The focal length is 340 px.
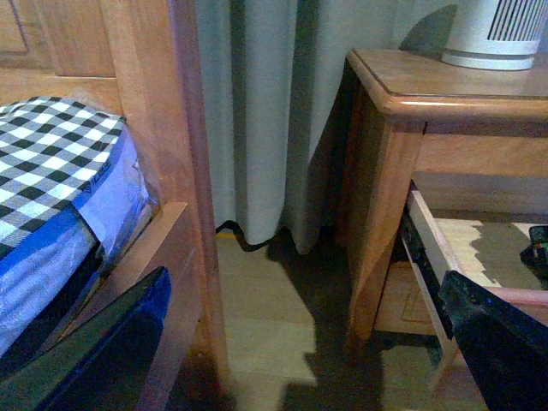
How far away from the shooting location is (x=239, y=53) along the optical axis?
0.67 metres

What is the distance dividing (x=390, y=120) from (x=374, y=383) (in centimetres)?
46.8

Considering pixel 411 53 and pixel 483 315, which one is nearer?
pixel 483 315

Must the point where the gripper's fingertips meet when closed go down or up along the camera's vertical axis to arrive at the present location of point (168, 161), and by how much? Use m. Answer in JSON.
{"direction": "up", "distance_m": 0.069}

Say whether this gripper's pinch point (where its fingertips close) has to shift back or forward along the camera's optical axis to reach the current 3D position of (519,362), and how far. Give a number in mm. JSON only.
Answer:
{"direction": "back", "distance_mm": 28}

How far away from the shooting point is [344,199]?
743 mm

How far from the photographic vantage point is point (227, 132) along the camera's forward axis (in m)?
0.78

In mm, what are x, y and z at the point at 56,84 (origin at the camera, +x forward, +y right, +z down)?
(302, -193, -113)

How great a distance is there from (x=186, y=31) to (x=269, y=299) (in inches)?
23.38

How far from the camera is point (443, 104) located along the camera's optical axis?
35.0 cm

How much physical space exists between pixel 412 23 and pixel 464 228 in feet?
1.39

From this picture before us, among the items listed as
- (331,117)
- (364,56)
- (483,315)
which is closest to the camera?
(483,315)

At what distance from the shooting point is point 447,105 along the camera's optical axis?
0.35 m

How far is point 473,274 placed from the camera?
0.39m

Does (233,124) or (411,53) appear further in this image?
(233,124)

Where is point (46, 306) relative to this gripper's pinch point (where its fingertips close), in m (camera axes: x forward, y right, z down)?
(0.094, -0.140, 0.034)

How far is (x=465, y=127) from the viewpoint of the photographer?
367mm

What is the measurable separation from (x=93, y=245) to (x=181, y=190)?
128 mm

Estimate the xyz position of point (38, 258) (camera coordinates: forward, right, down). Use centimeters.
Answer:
(19.6, -13.6, 2.8)

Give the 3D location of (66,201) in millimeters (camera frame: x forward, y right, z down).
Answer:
(213, -130, -6)

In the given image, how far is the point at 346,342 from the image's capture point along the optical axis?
1.972 feet

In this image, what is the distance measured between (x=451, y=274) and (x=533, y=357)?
31 mm

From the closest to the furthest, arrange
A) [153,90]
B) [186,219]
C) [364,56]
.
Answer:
1. [153,90]
2. [186,219]
3. [364,56]

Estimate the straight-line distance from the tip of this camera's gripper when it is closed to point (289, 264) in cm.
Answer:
77.0

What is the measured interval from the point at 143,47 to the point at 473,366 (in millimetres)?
300

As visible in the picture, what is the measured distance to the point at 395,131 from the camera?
0.38m

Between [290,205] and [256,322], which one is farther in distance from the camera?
[290,205]
